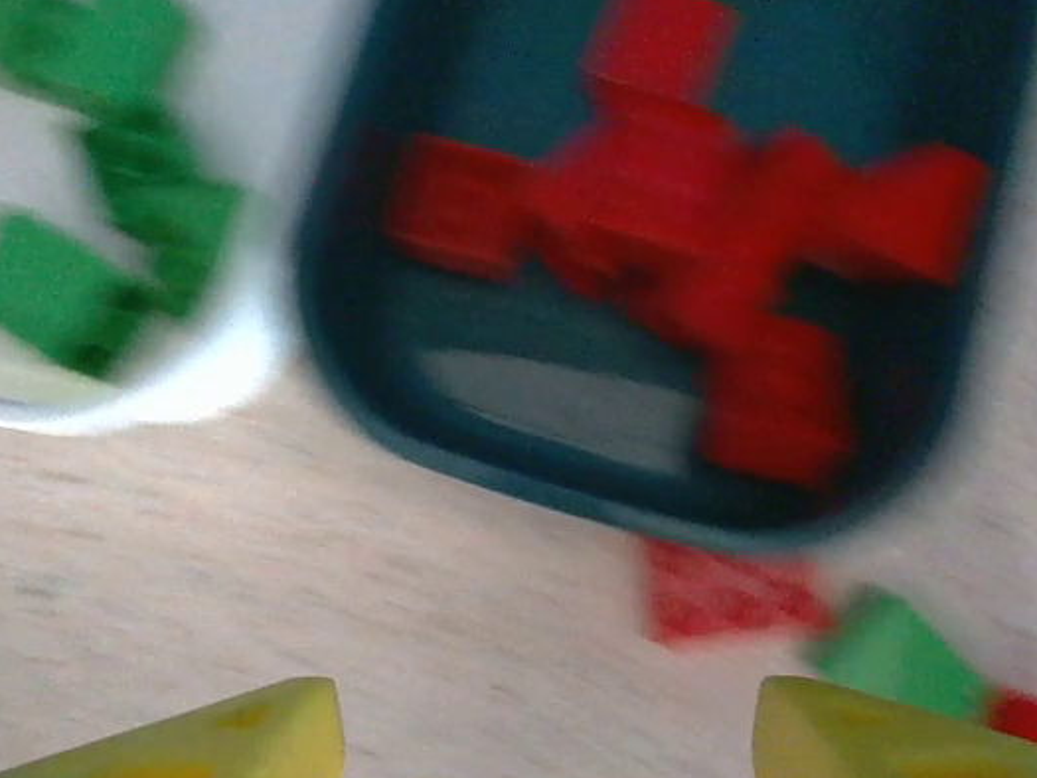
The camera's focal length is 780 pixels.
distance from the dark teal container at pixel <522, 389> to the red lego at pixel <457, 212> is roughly 2 in
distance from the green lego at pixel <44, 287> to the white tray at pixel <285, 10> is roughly 5 in
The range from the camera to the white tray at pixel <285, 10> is 10 in.
